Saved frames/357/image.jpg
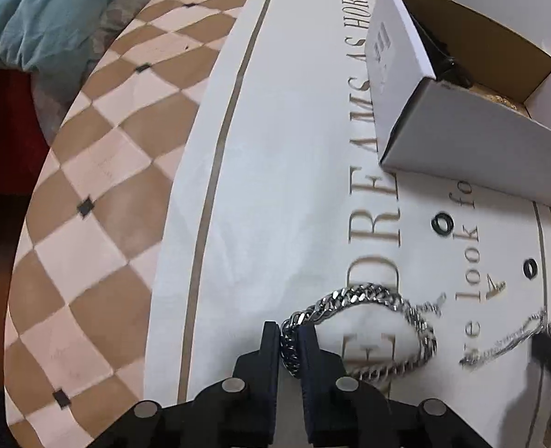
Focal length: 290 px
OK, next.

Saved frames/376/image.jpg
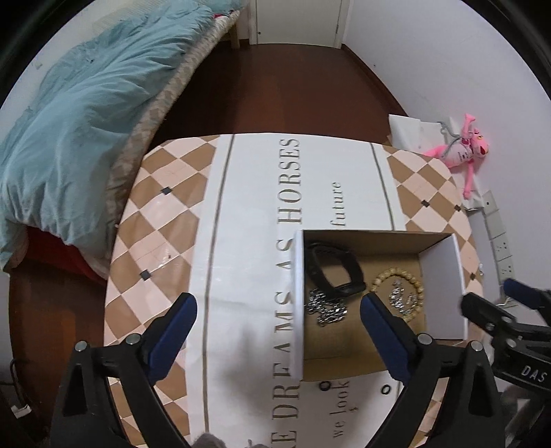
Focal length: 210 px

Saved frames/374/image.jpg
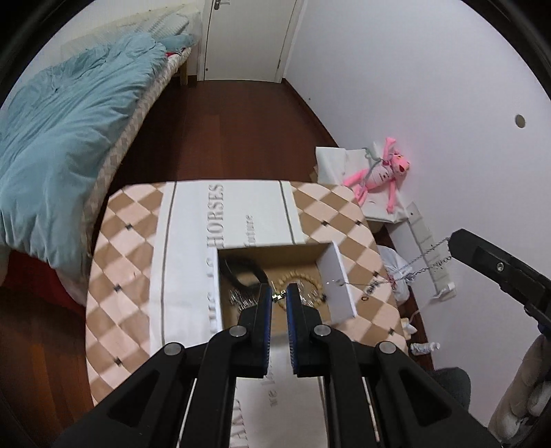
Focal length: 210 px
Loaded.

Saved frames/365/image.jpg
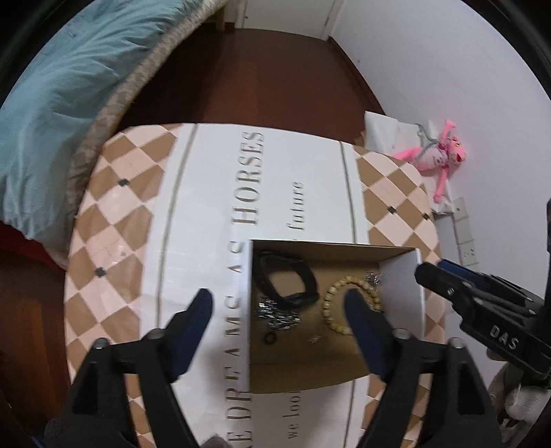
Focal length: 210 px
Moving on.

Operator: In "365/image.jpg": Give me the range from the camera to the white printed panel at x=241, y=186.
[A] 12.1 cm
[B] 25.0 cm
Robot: B
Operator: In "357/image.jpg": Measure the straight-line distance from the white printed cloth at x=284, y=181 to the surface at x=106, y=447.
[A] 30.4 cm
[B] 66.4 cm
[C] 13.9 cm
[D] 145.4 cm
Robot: C
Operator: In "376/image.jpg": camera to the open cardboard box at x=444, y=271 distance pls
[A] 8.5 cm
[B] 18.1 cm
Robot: B
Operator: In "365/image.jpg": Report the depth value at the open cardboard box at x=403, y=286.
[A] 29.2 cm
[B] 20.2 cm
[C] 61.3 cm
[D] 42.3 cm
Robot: B
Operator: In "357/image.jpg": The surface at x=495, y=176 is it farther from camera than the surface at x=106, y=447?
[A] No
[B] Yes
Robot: B
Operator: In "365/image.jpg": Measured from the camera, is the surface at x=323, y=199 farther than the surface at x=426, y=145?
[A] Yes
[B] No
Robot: B
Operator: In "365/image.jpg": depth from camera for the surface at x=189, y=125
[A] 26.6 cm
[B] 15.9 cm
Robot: A
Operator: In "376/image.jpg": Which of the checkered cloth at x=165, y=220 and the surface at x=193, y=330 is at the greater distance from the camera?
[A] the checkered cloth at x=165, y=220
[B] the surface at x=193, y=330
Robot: A
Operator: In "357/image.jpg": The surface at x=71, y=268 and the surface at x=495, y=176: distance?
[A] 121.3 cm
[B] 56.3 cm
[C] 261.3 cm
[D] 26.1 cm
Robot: D
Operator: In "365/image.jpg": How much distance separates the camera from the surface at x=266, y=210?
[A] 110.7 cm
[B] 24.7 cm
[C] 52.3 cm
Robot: B
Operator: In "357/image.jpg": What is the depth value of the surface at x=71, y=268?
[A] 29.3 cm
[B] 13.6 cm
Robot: B
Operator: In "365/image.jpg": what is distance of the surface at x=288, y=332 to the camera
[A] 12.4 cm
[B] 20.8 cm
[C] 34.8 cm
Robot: B
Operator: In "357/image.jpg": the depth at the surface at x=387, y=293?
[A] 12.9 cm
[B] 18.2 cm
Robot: A
